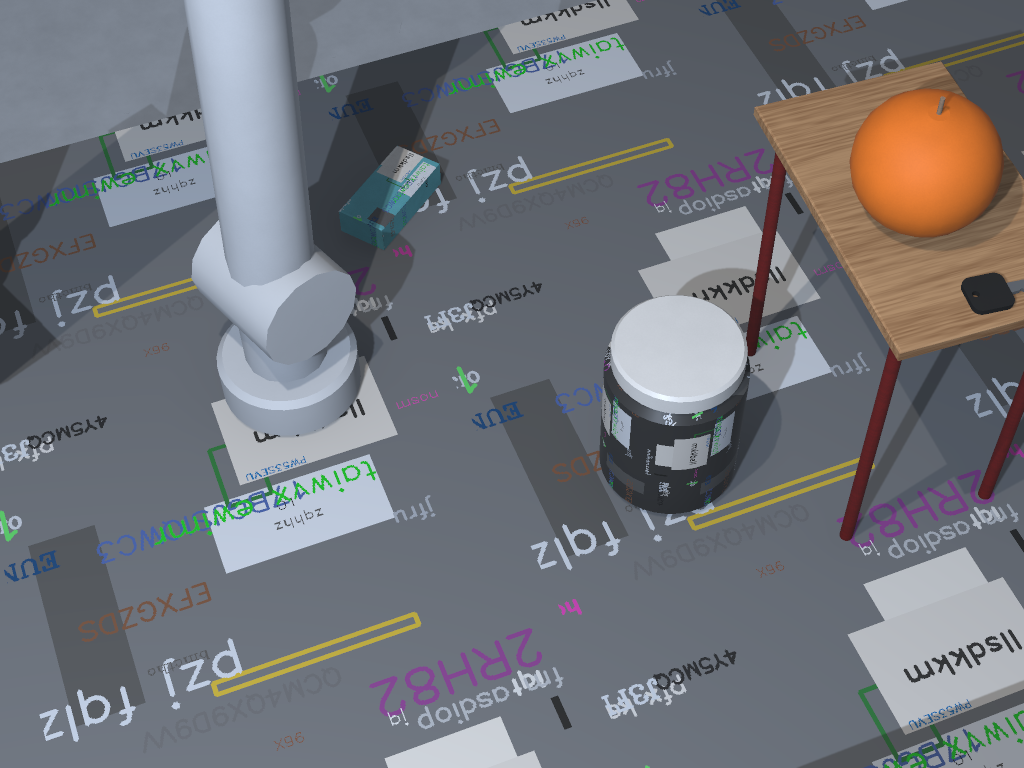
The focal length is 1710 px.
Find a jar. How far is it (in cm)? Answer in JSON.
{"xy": [673, 403], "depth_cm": 94.7}
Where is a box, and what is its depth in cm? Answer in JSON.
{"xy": [390, 197], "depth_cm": 116.8}
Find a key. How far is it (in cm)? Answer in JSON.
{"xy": [990, 293], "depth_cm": 86.8}
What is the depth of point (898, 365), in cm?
88.7
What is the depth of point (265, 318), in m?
0.982
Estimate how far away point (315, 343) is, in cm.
102.4
